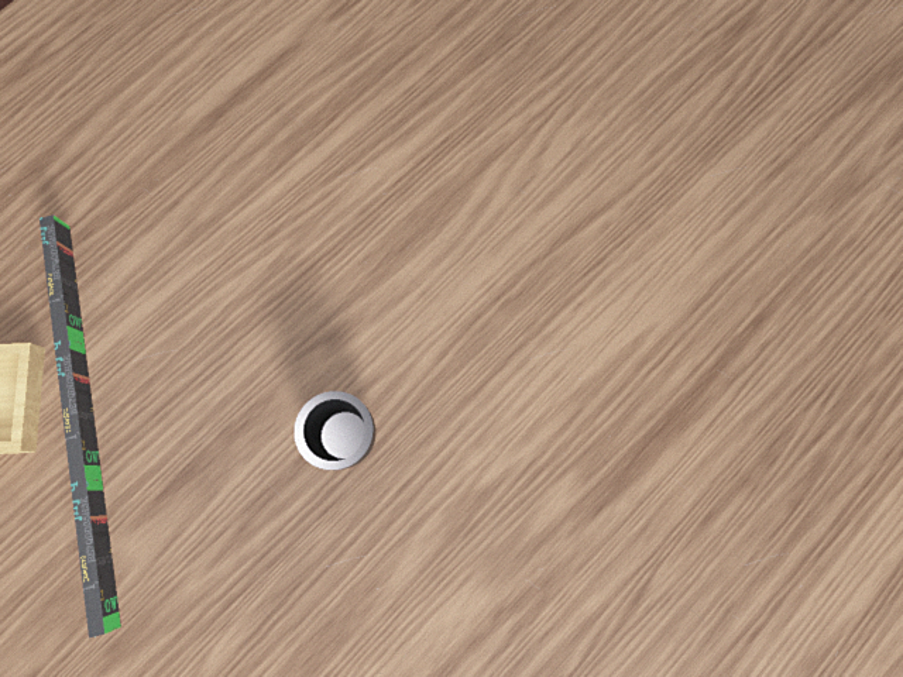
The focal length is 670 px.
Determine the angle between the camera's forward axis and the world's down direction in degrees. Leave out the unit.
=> 12
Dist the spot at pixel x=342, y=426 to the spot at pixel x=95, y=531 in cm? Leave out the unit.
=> 15.8
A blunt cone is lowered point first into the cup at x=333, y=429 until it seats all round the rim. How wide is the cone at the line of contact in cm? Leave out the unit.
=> 3.6
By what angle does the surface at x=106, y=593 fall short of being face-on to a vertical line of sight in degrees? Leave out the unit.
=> 89
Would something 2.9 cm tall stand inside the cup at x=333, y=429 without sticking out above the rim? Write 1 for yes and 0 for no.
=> 1
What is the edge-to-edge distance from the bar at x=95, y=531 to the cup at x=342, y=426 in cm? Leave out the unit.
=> 13.3
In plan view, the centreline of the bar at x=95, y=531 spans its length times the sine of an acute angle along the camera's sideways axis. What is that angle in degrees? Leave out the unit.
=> 15
